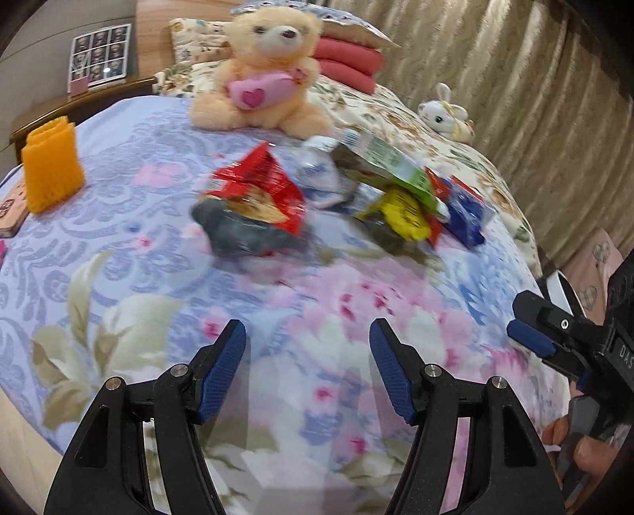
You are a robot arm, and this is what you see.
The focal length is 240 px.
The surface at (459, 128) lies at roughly 0.713 m from the camera.
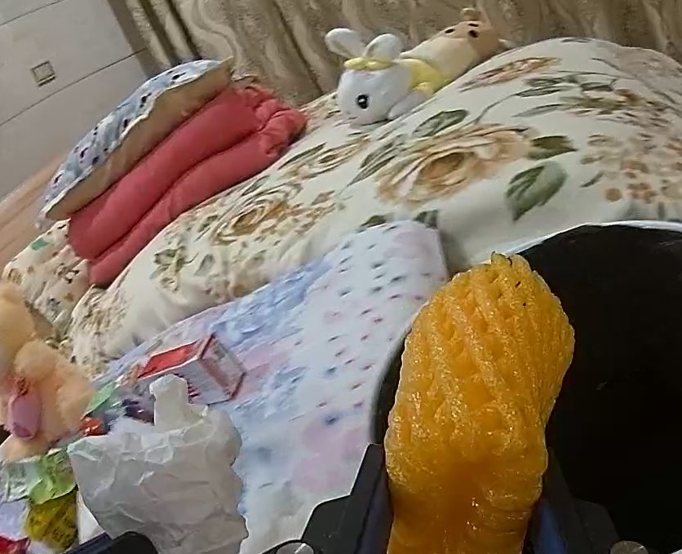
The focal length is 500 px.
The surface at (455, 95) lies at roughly 0.688 m from the camera.
